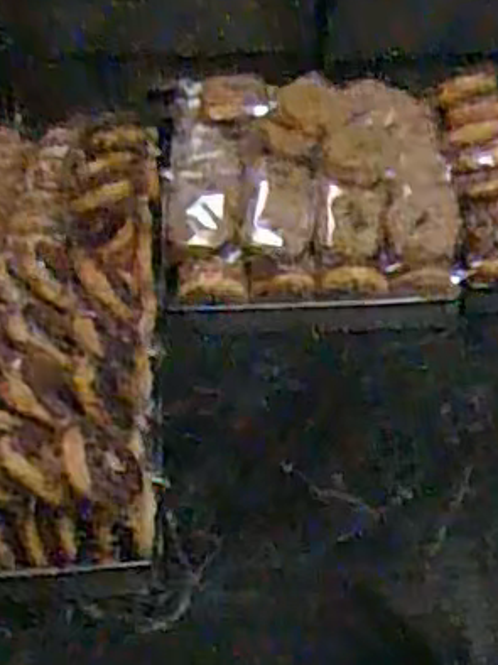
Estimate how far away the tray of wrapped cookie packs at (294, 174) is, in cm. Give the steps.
Edges: (163, 198), (457, 198)
True size ≈ 41.4 cm
Size in pixels = 457 - 163 = 294 px
Focal length ≈ 1020 px
Distance = focal length × true size / size in pixels = 1020 × 41.4 / 294 = 143.6 cm
